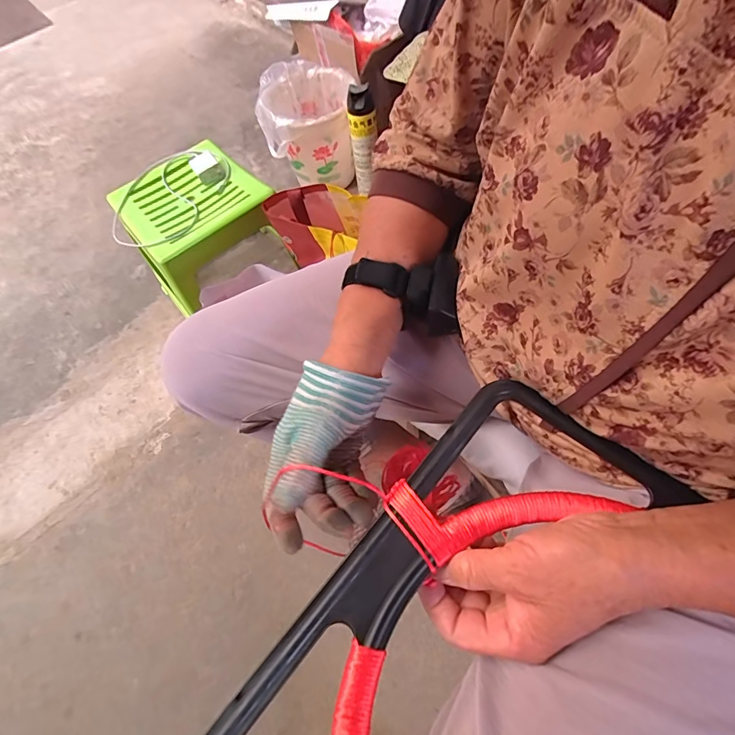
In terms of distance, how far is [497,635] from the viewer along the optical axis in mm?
237

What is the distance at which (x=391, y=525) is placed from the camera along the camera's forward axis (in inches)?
10.39

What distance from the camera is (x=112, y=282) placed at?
106.3 centimetres

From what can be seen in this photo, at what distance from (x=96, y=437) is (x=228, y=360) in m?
0.64

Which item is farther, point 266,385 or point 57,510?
point 57,510

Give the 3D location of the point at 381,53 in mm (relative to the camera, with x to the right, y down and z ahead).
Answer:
(35, -772, 1020)

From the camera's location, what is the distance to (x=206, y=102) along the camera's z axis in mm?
1352

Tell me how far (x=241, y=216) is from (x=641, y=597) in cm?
75.7

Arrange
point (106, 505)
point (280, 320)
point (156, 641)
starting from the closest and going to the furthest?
1. point (280, 320)
2. point (156, 641)
3. point (106, 505)

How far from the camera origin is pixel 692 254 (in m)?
0.18

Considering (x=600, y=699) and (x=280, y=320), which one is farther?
(x=280, y=320)

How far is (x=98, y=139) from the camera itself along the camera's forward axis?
4.286 ft

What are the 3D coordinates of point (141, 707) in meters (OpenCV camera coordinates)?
(-0.348, 0.523, 0.638)

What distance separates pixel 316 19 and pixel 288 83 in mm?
191

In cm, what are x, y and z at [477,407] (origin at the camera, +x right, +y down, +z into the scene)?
(8.0, 2.9, 30.2)

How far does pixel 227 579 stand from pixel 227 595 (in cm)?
2.4

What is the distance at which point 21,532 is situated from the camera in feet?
2.58

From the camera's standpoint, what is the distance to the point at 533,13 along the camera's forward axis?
0.20 m

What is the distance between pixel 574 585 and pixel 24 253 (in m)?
1.45

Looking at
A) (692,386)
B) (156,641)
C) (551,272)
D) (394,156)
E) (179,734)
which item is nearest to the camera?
(692,386)

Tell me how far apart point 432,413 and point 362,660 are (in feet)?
0.78

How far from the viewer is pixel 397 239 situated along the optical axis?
33.7 centimetres

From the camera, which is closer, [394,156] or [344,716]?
[344,716]
